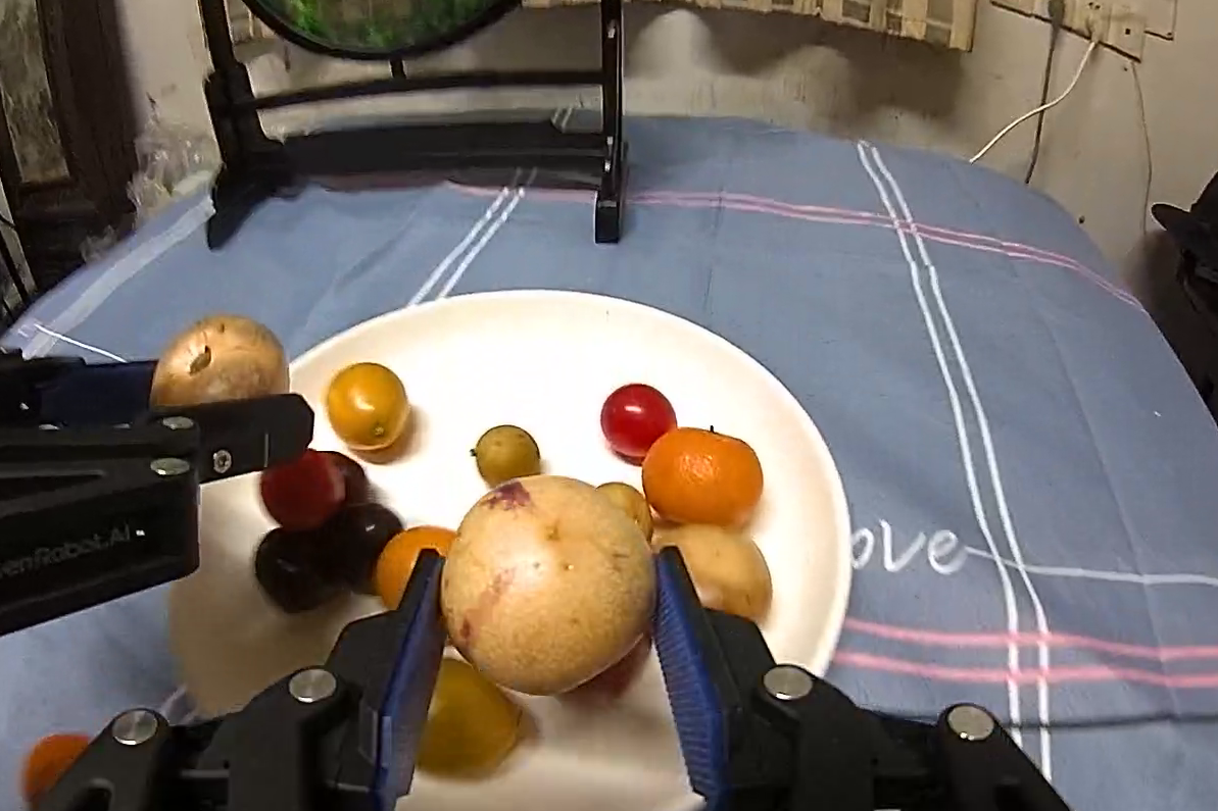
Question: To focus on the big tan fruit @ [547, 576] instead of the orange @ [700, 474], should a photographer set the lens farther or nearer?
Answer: nearer

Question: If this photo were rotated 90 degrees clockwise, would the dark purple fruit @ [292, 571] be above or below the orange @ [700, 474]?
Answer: above

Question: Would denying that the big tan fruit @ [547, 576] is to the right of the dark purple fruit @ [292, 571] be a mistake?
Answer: yes

